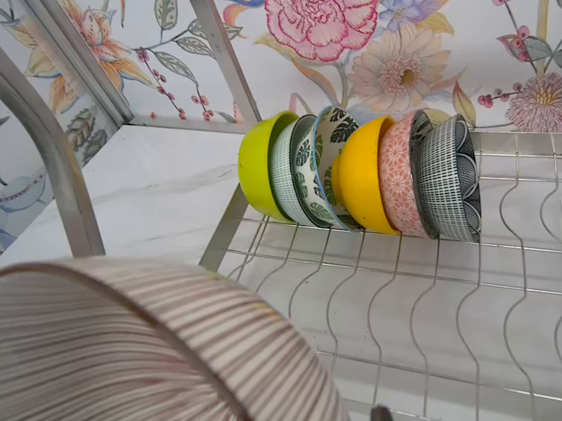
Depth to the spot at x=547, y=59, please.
Roughly 0.394m.
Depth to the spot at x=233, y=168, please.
Roughly 0.578m.
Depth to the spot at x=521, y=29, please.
Roughly 0.386m.
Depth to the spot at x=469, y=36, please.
Roughly 0.417m.
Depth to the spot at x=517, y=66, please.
Roughly 0.413m.
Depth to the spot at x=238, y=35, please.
Roughly 0.561m.
